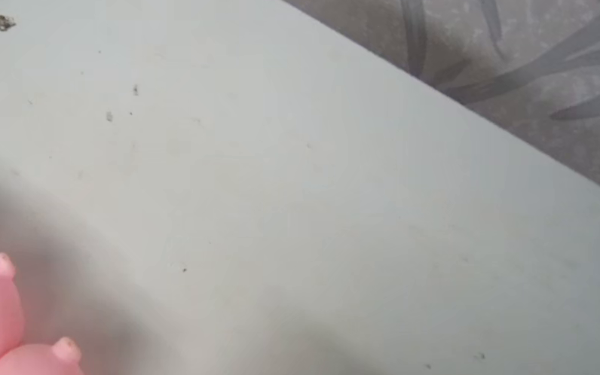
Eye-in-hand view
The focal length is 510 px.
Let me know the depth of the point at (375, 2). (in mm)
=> ~579 mm
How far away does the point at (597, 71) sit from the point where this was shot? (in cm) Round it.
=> ~51 cm
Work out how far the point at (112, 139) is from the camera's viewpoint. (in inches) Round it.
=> ~7 in
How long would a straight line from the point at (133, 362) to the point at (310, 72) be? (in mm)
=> ~118 mm
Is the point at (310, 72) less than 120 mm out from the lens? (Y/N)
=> N
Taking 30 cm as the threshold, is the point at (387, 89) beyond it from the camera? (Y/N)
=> N
